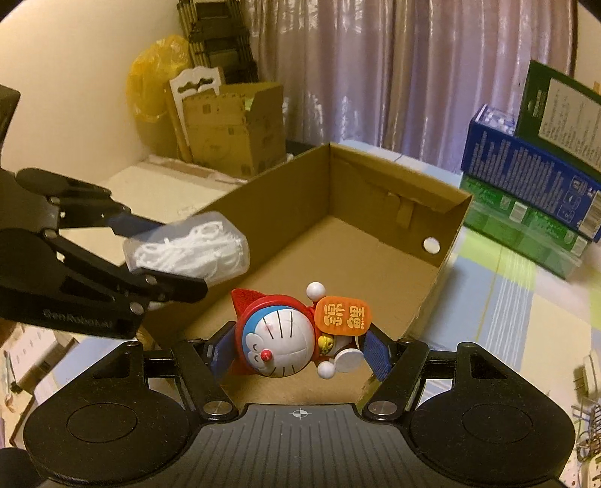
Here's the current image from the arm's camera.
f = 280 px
- What is the Euclidean distance between the yellow bag seen at (154, 82) and the floss box seen at (188, 251)? [cm] Leave out the unit.
= 135.6
- Estimate how far from the lens the yellow bag seen at (154, 82) is. [cm] Leave out the unit.
= 103.2
- So how far away from us is the floss box seen at (188, 251) in this picture? [cm] Leave out the unit.
= 17.7
- Along the viewing direction, how far away is the point at (312, 352)? [cm] Leave out the unit.
= 12.3
- Could you tell me how far apart the point at (220, 255) and the point at (214, 279) really are? [cm] Leave out the unit.
= 1.7
- Range to the point at (263, 149)? [cm] Leave out the unit.
= 114.2
- Can you tell if the point at (220, 255) is more than 10 centimetres away from the camera? Answer yes or no.
= Yes
